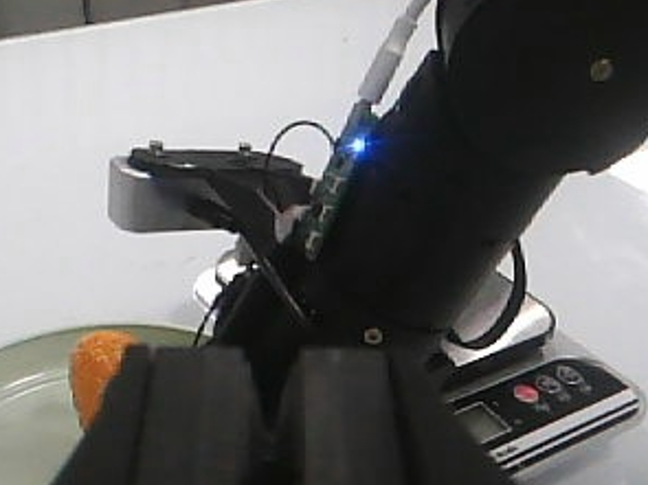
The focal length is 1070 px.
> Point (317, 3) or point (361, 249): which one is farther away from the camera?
Ranking point (317, 3) and point (361, 249) by depth, the farther comes out as point (317, 3).
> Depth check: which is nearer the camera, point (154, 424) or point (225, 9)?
In the depth comparison of point (154, 424) and point (225, 9), the closer one is point (154, 424).
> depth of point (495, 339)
Point (495, 339) appears at a camera distance of 16.1 inches.
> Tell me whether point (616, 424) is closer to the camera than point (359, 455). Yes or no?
No.
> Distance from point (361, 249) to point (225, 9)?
The direct distance between point (225, 9) and point (361, 249) works out to 29.5 inches.
